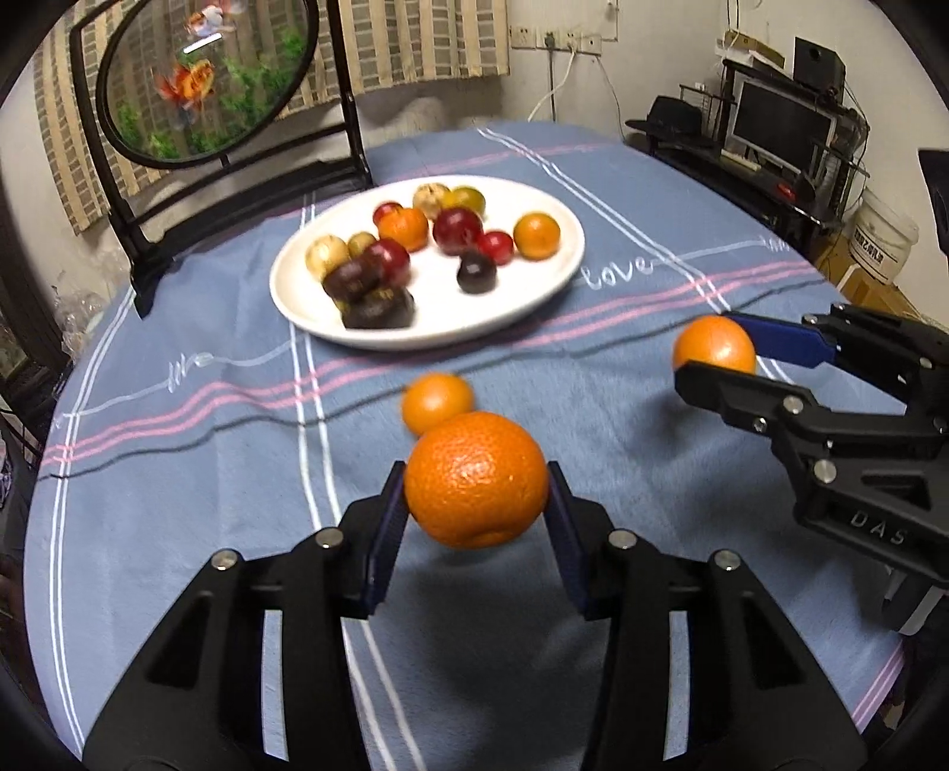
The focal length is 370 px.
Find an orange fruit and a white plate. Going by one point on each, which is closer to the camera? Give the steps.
Orange fruit: pixel (475, 475), depth ≈ 9.6 cm
White plate: pixel (433, 279), depth ≈ 27.5 cm
Compare the depths: 9.6 < 27.5
Answer: orange fruit
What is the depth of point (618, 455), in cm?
17.7
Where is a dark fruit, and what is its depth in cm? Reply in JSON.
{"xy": [456, 231], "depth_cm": 27.2}
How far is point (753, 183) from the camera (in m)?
0.672
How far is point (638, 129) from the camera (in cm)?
93.3
